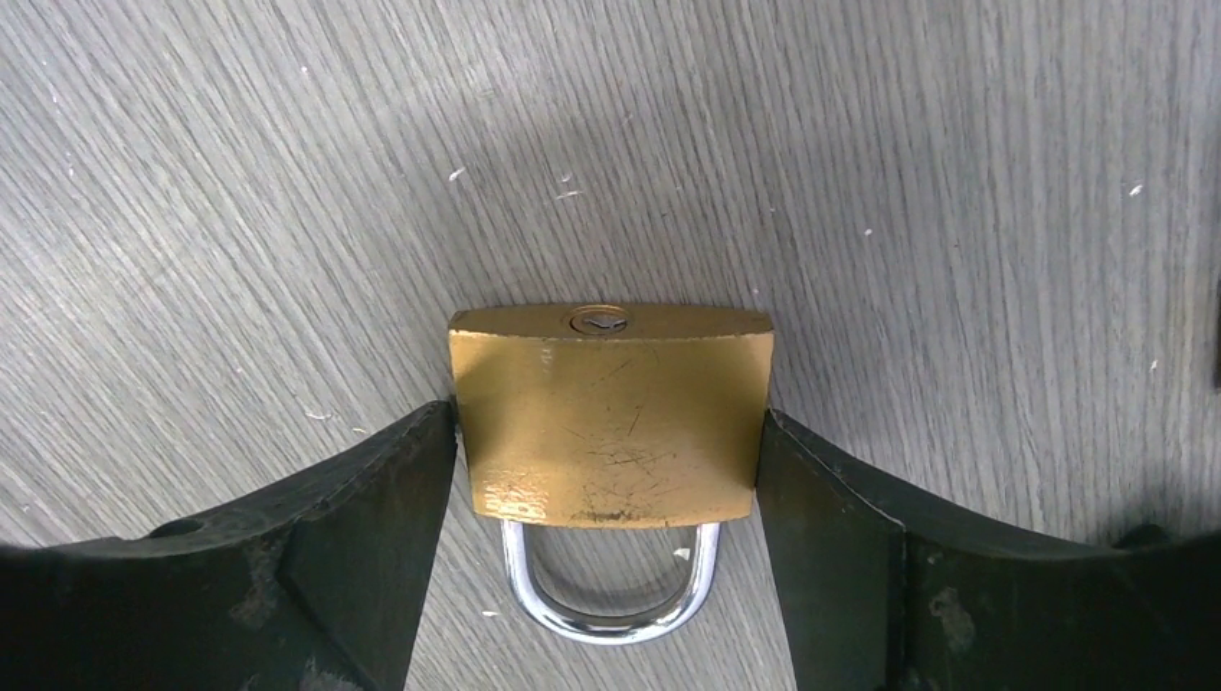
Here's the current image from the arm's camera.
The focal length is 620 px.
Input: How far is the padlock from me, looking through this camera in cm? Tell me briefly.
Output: 12.6 centimeters, roughly.
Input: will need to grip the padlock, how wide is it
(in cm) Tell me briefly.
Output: It measures about 6.4 centimeters.
